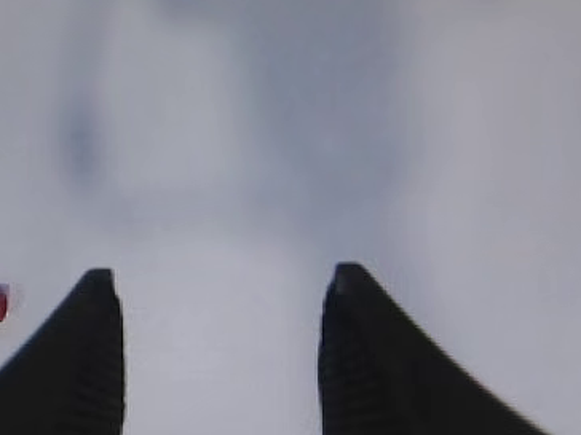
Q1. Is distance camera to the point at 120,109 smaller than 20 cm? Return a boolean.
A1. false

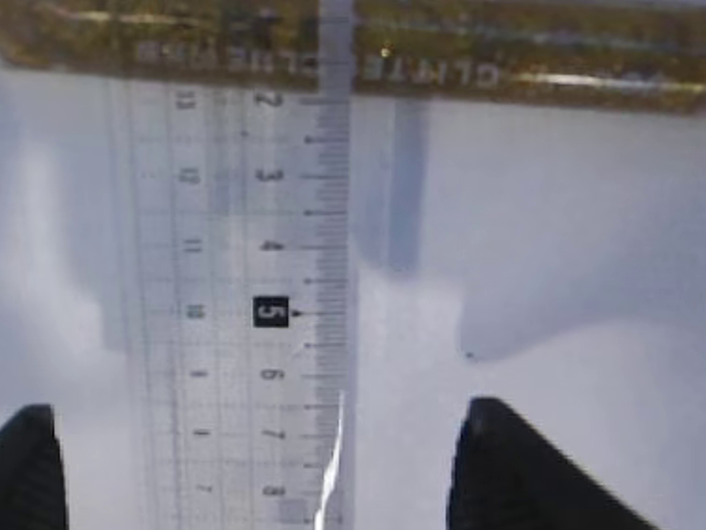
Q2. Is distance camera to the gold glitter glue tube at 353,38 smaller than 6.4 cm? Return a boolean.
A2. false

